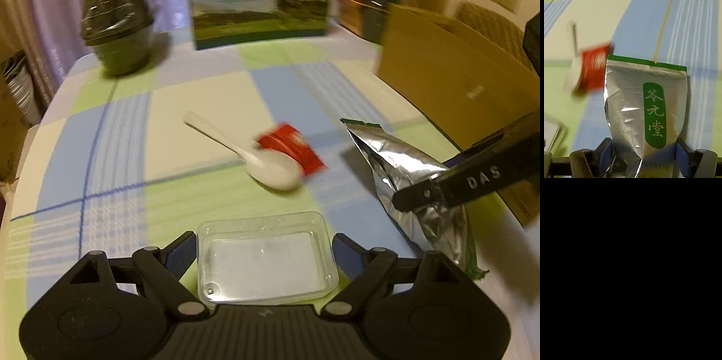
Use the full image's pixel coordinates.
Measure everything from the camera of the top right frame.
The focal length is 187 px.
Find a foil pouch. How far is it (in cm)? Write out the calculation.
Location: (645, 105)
Endpoints: (608, 123), (681, 128)
Apparent size = √((681 - 608)² + (128 - 123)²) = 73 px
Actual size ≈ 5.3 cm
Depth = focal length × actual size / apparent size = 187 × 5.3 / 73 = 13.6 cm
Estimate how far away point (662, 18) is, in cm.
25.3
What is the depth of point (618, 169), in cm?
12.1
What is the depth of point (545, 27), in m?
0.32
